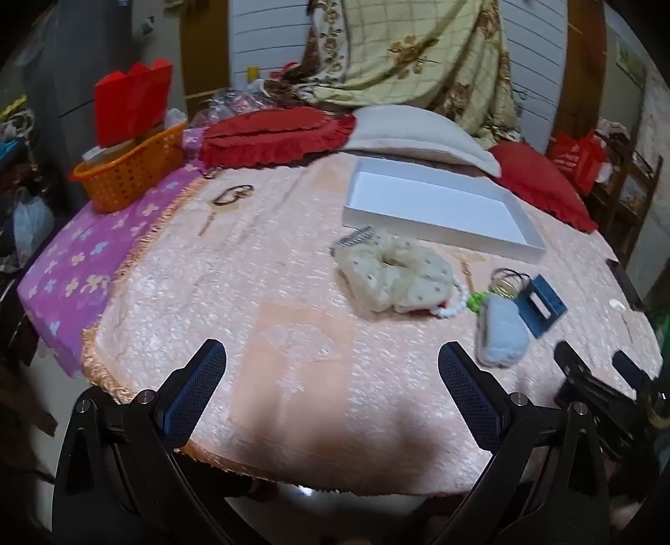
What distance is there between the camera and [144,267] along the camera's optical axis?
0.960 feet

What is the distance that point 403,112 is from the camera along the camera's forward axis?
0.553 meters

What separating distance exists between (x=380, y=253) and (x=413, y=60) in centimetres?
103.6

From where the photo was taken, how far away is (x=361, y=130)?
532 millimetres

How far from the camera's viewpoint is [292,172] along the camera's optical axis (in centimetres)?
48.8

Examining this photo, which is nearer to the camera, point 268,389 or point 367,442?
point 367,442

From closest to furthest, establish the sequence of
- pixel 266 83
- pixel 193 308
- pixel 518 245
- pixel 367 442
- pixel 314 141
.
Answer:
pixel 367 442 < pixel 193 308 < pixel 518 245 < pixel 314 141 < pixel 266 83

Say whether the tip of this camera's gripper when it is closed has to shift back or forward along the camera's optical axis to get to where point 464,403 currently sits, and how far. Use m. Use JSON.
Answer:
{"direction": "back", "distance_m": 0.049}

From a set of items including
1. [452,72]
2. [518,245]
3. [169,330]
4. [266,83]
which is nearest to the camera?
[169,330]

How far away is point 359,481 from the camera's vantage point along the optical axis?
14.8cm

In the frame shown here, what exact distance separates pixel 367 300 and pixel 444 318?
9.3 centimetres

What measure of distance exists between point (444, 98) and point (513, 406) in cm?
118.4

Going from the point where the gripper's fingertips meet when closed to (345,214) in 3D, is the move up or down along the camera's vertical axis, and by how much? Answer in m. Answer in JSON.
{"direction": "up", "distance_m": 0.118}

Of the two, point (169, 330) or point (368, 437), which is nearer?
point (368, 437)

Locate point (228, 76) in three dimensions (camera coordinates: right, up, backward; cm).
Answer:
(-55.7, 106.2, -100.3)

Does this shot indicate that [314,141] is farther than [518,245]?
Yes

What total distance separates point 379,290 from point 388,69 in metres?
1.048

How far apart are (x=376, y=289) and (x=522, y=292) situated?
7.93 inches

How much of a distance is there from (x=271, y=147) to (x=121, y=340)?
440 millimetres

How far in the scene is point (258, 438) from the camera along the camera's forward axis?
0.552ft

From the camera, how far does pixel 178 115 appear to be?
48.1 centimetres

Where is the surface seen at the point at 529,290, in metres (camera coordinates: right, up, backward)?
(0.243, -0.020, -0.250)

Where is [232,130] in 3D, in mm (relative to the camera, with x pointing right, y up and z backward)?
(-227, 329, -491)

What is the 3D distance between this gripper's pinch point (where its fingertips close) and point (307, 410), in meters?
0.096

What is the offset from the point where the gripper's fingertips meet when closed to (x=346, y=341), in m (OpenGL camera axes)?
(0.014, -0.027, -0.106)

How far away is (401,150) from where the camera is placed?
0.534 meters

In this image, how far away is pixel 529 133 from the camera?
36.51 inches
